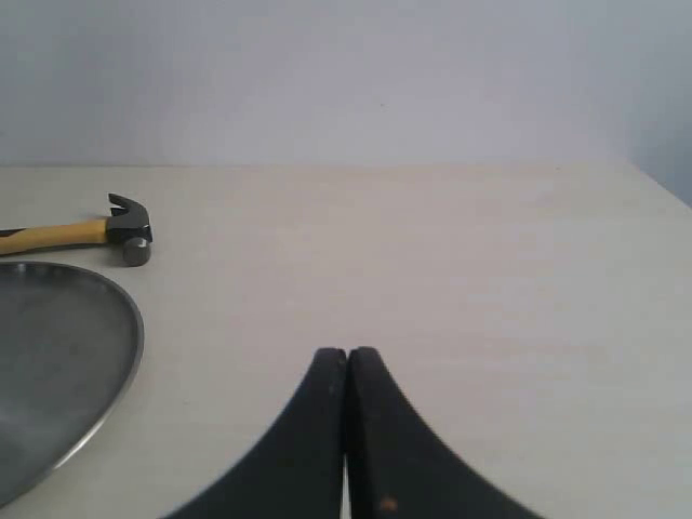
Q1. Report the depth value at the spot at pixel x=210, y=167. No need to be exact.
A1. 70 centimetres

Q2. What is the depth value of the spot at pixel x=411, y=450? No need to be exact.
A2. 8 centimetres

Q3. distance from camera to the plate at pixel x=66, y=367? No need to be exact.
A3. 38 centimetres

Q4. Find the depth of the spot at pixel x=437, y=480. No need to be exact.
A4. 7 centimetres

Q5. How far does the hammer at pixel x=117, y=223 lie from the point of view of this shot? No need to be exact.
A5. 52 centimetres

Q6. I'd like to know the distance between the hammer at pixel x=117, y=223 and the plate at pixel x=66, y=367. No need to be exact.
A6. 18 centimetres

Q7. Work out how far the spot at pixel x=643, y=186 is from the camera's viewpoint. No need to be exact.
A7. 66 centimetres

